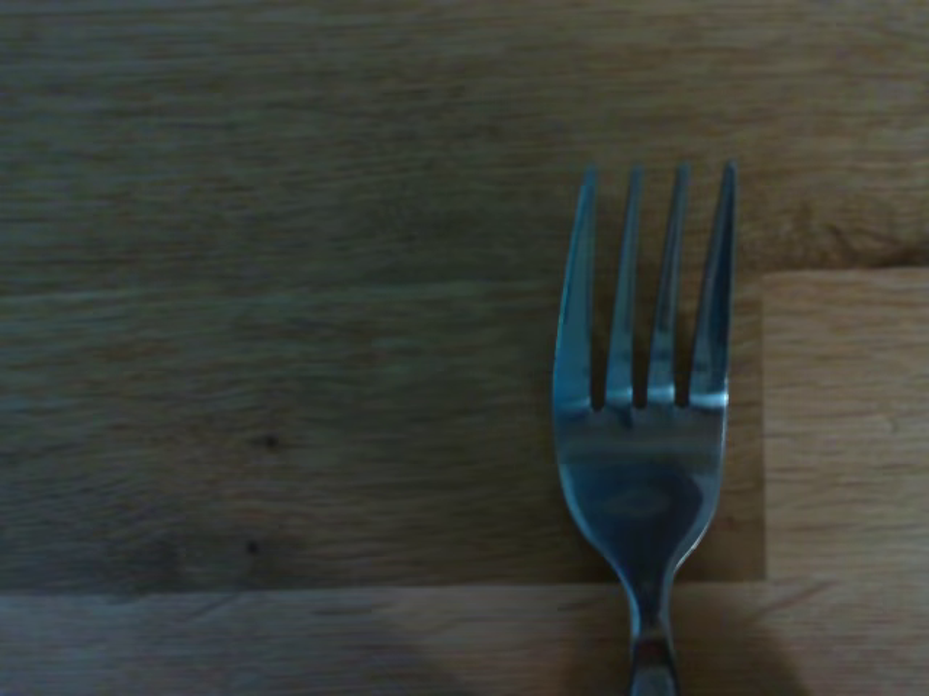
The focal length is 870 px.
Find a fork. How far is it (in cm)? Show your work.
Position in the image: (640, 464)
Edges: (553, 423), (724, 431)
Apparent size = √((724 - 553)² + (431 - 423)²) = 171 px
True size ≈ 2.7 cm
Depth = focal length × true size / apparent size = 870 × 2.7 / 171 = 13.7 cm
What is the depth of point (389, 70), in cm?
14.5
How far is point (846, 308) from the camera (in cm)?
14.5
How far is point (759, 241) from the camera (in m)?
0.145
